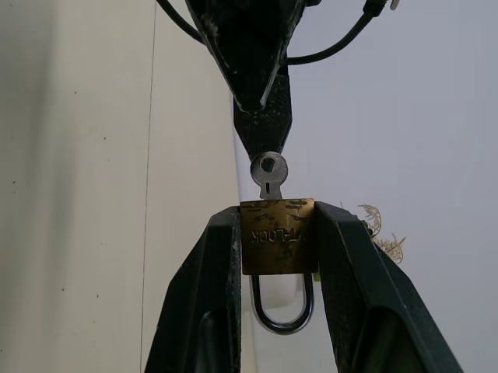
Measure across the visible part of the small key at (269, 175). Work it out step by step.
True size ≈ 1.2 cm
Opposite edges: (251, 175), (286, 175)
Size in the image = 286 - 251 = 35 px
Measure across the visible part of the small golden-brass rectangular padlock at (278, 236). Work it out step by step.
True size ≈ 2.3 cm
Opposite edges: (277, 199), (280, 273)
Size in the image = √((280 - 277)² + (273 - 199)²) = 74 px
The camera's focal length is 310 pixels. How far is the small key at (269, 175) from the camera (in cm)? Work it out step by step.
Distance = focal length · true size / size in the image = 310 · 1.2 / 35 = 10.6 cm
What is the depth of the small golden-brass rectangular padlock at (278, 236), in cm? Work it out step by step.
Distance = focal length · true size / size in the image = 310 · 2.3 / 74 = 9.6 cm
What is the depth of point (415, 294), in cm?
6.3
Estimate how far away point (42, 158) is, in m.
0.215
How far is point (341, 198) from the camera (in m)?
0.595
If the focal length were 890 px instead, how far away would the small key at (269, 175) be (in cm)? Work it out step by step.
Distance = focal length · true size / size in the image = 890 · 1.2 / 35 = 30.5 cm
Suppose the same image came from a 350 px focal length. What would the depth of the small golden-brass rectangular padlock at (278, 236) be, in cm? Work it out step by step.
Distance = focal length · true size / size in the image = 350 · 2.3 / 74 = 10.9 cm
